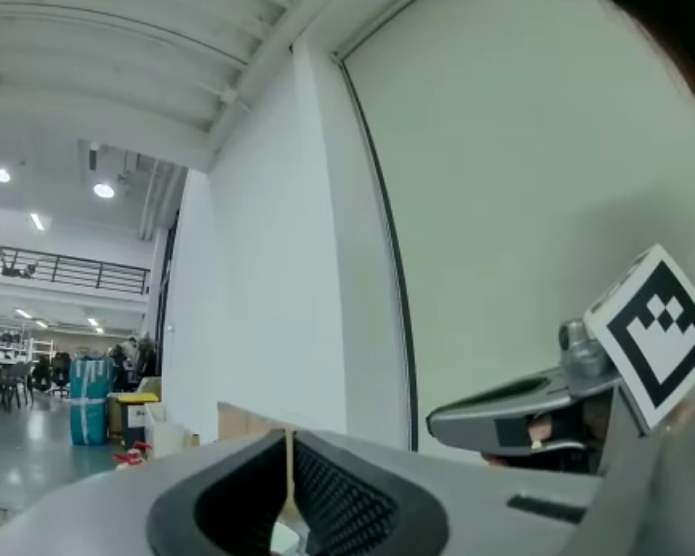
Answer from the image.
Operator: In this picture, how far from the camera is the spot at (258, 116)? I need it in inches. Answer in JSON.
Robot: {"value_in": 49.8}
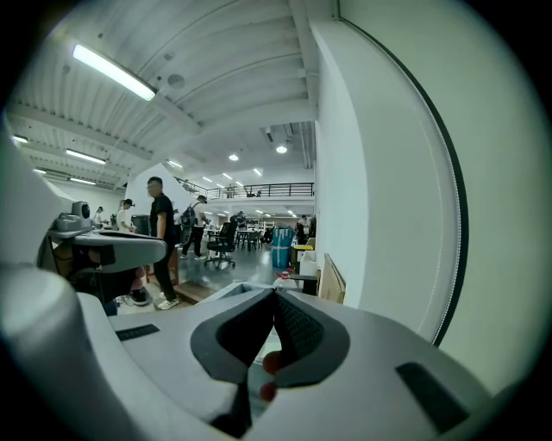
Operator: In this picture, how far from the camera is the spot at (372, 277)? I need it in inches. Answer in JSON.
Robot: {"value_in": 7.0}
